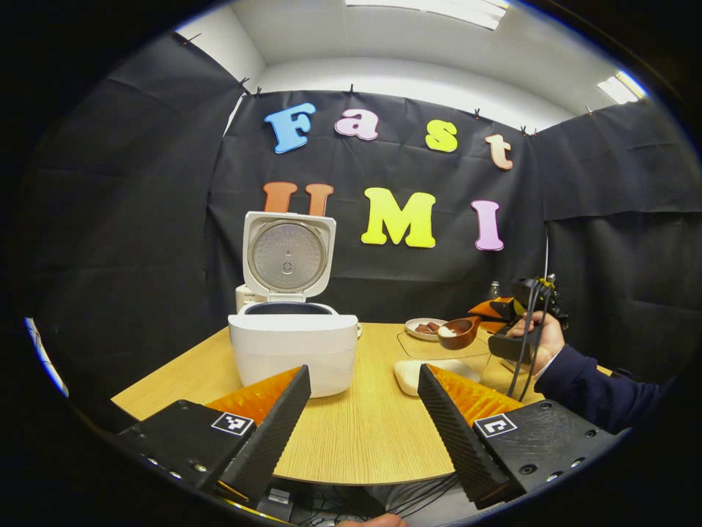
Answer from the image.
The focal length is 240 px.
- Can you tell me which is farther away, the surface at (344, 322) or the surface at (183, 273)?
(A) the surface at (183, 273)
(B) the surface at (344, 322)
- A
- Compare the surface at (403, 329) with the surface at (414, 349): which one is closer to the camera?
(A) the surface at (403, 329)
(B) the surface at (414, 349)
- B
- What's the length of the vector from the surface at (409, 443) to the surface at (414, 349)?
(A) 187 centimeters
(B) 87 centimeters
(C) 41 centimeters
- C
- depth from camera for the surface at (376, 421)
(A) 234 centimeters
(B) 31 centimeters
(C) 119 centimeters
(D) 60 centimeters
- B
